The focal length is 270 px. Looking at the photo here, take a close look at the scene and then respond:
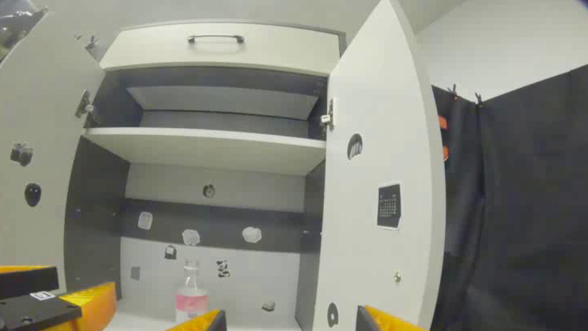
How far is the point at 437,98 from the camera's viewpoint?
941 millimetres

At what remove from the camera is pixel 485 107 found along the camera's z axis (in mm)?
929

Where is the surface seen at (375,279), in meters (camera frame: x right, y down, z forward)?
(0.076, 0.116, 0.206)

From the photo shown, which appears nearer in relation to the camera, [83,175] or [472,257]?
[83,175]

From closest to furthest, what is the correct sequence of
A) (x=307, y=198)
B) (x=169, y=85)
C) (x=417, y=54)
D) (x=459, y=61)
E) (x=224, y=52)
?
(x=417, y=54), (x=224, y=52), (x=169, y=85), (x=307, y=198), (x=459, y=61)

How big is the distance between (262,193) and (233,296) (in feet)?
1.00

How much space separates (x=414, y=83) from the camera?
0.19 meters

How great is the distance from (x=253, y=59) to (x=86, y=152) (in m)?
0.37

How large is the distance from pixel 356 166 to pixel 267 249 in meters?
0.40

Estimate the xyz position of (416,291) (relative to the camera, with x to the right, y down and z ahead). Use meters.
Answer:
(0.087, 0.096, 0.145)

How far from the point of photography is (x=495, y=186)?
79.8cm

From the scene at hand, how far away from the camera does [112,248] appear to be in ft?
1.56

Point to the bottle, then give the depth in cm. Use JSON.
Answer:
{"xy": [191, 294], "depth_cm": 33.7}

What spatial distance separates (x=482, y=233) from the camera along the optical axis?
2.583 feet

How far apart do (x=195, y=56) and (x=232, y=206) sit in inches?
15.50

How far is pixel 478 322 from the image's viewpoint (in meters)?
0.60

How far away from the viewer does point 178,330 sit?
95 millimetres

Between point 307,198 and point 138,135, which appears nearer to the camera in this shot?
point 138,135
